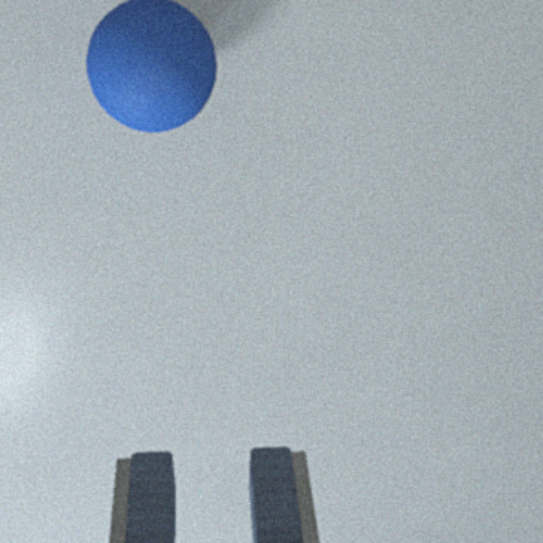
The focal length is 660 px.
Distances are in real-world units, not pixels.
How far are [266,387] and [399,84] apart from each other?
14.9 centimetres

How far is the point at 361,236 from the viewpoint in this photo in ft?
0.812

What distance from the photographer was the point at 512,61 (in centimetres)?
20.8

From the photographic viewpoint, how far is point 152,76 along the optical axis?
0.160 meters

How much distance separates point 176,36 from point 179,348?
0.484 feet

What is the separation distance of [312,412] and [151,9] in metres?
0.209

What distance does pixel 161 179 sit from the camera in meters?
0.221

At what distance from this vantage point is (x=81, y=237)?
233 millimetres

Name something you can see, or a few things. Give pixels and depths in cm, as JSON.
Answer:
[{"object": "ball", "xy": [151, 64], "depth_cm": 15.9}]

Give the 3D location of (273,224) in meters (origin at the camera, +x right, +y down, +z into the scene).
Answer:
(0.001, -0.017, 0.239)

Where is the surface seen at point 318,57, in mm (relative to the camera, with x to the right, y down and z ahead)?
(14, -64, 199)

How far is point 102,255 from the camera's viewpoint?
23.9cm

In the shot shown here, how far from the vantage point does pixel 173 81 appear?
0.533 ft

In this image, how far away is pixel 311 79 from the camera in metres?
0.203
